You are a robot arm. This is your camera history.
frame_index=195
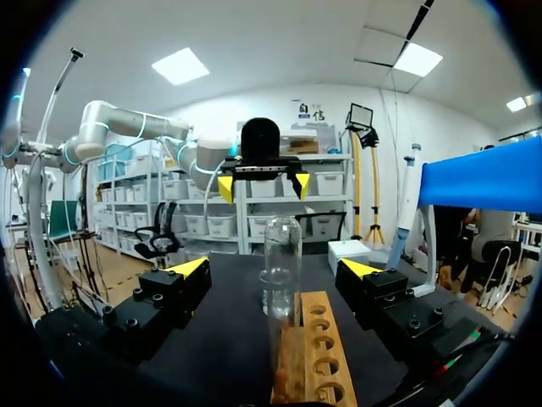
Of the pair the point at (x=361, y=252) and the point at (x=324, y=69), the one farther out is the point at (x=324, y=69).
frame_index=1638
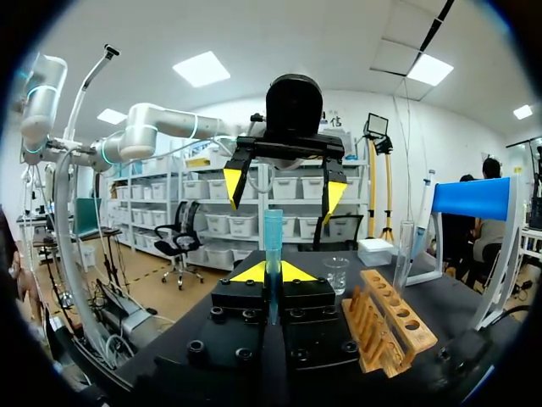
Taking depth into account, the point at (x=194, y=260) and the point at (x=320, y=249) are 5.6 feet apart.
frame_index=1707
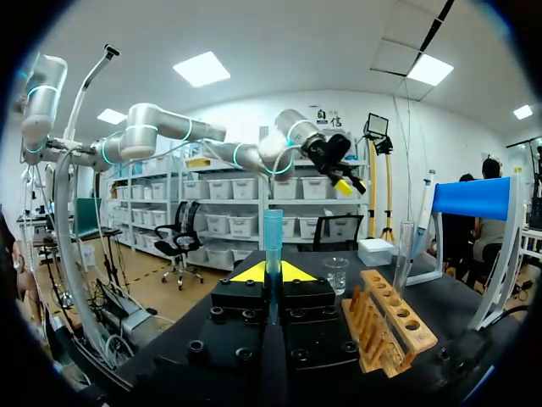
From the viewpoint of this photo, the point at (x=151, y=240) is 7.8 feet away.
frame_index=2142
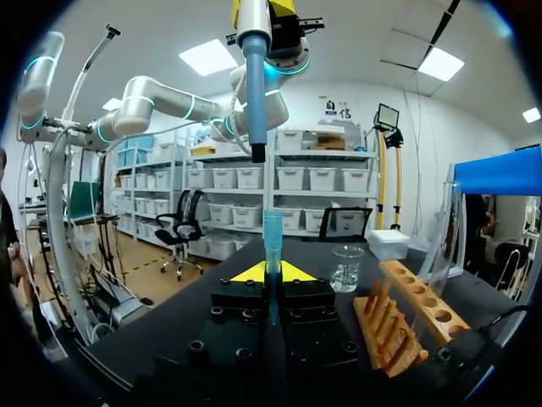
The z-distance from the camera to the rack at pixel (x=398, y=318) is 0.4 feet.
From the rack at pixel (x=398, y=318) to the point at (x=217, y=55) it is 8.3 feet.
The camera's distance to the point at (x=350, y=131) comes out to 7.0 feet.
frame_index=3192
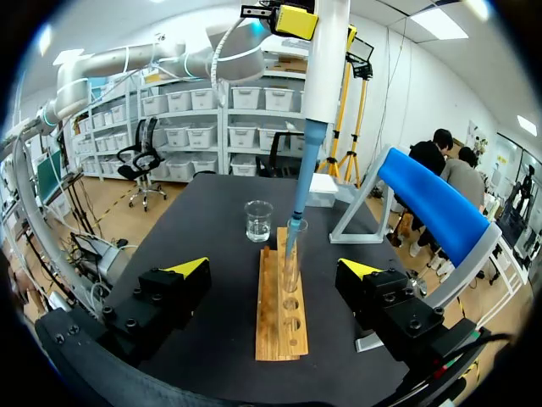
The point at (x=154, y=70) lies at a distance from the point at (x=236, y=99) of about 4.0 feet.
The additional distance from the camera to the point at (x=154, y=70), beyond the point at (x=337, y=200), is 2.5 feet.
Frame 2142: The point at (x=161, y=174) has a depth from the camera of 7.5 feet.
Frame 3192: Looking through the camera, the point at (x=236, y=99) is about 5.1 feet away.
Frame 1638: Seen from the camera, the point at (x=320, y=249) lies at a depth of 5.1 feet.
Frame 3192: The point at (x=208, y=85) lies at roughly 5.9 feet from the camera.
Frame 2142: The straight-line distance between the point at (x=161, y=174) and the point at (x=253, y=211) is 5.2 feet.
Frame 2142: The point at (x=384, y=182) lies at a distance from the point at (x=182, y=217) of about 7.4 feet.
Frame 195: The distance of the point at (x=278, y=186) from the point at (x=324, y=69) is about 5.6 feet.
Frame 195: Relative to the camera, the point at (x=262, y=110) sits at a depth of 7.7 feet.
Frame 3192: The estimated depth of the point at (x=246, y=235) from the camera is 1.4 feet.
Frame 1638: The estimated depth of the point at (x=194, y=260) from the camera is 7.2 feet.
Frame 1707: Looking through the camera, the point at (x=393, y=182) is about 6.9 feet away.
